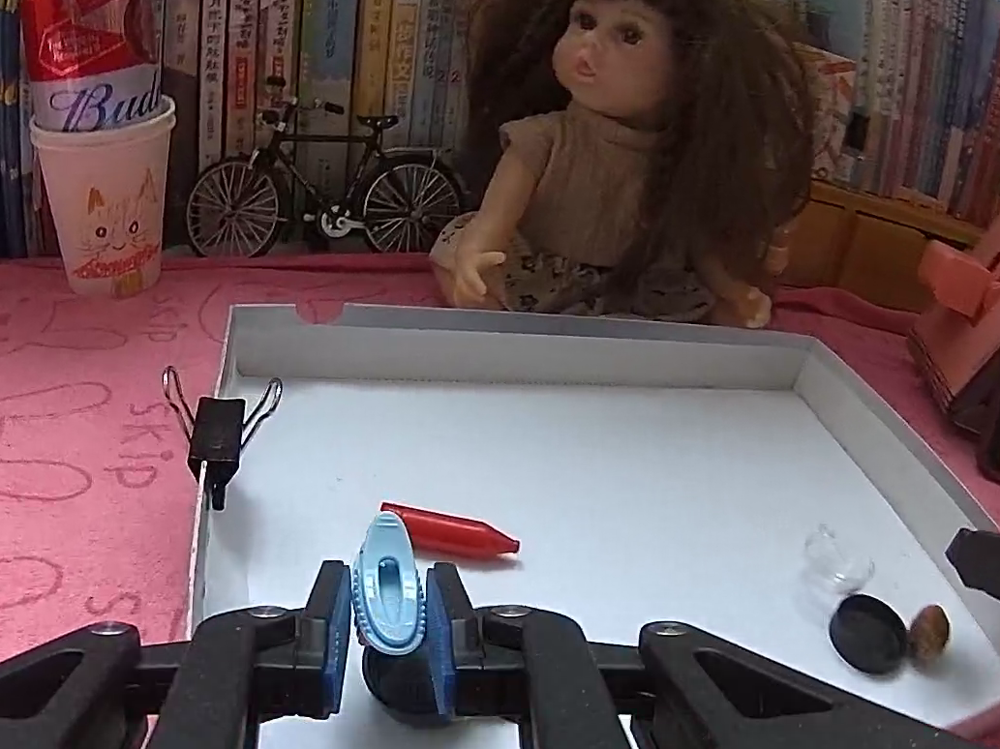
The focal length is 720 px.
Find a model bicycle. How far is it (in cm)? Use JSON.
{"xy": [399, 198], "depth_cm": 43.3}
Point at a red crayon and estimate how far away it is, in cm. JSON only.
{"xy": [442, 535], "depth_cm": 22.8}
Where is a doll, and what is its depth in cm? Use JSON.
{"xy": [636, 98], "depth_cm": 32.4}
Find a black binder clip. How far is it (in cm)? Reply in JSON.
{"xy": [216, 430], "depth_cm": 22.0}
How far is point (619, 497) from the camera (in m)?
0.268
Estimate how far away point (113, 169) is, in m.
0.323
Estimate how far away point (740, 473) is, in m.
0.289
